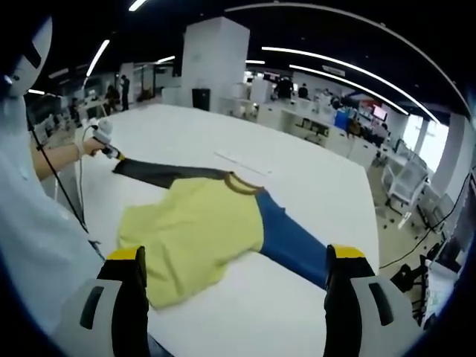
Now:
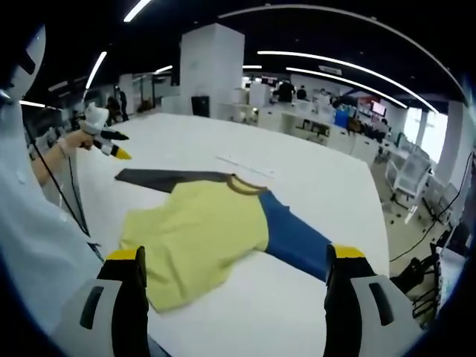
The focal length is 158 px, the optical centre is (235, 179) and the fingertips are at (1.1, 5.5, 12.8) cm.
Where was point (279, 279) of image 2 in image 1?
[273, 280]
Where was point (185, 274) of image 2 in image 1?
[182, 272]
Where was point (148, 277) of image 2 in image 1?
[147, 276]
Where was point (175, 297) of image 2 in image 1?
[171, 294]
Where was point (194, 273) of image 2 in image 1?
[190, 271]
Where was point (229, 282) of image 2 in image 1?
[225, 281]
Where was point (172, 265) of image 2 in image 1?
[169, 263]
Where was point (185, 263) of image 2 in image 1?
[182, 261]
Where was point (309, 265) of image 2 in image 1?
[302, 267]
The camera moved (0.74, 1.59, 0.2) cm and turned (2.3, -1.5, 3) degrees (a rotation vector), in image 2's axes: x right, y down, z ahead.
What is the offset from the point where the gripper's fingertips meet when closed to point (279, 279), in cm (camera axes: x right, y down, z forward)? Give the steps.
Match in image 1: (273, 280)
Lens distortion: too large to triangulate
Estimated depth: about 25.0 cm
Right of the camera: about 8.4 cm
Down from the camera: about 19.2 cm
Offset = (right, down, depth) - fingertips = (8.4, 19.2, 25.0) - (1.1, 5.5, 12.8) = (7.3, 13.7, 12.2) cm
Between the fingers? no
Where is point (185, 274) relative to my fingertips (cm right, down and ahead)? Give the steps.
Match in image 1: (182, 272)
Lens distortion: too large to triangulate
Estimated depth: about 23.8 cm
Right of the camera: about -9.0 cm
Down from the camera: about 17.4 cm
Offset = (right, down, depth) - fingertips = (-9.0, 17.4, 23.8) - (1.1, 5.5, 12.8) = (-10.1, 11.9, 11.0) cm
Between the fingers? no
